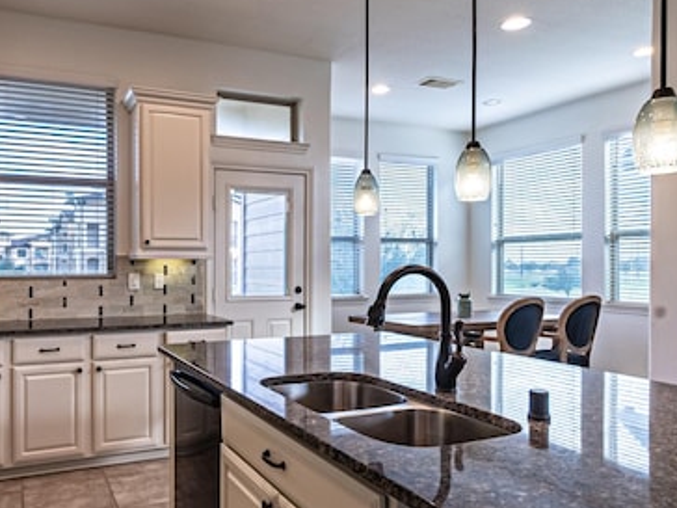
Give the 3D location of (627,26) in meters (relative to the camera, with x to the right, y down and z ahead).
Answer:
(2.03, -1.62, 4.57)

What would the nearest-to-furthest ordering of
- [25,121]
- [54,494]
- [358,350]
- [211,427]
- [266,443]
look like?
[266,443] < [211,427] < [358,350] < [54,494] < [25,121]

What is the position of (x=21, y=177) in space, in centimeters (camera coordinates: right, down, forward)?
(-218, -53, 368)

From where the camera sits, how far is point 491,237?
740cm

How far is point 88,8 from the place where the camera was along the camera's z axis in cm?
368

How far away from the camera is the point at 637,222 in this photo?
595 cm

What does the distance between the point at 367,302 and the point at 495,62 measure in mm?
2797

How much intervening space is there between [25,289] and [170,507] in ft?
6.50

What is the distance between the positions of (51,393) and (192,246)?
136 centimetres

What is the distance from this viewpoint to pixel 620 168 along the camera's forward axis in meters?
6.08

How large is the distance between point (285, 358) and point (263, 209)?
256 centimetres

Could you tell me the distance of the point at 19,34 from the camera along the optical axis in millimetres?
3663

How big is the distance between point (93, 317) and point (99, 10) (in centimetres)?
209

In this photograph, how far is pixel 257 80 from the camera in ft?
15.1

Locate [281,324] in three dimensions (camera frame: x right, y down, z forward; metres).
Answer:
(-0.49, 0.59, 4.72)

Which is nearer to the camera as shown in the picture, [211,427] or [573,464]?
[573,464]

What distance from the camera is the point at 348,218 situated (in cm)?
671

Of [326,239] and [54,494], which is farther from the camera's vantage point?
[326,239]

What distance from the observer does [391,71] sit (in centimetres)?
528

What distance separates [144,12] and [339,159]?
125 inches

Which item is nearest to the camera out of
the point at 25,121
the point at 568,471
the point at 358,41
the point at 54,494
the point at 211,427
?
the point at 568,471

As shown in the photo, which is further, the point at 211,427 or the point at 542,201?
the point at 542,201

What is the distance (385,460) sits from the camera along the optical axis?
1.13 m
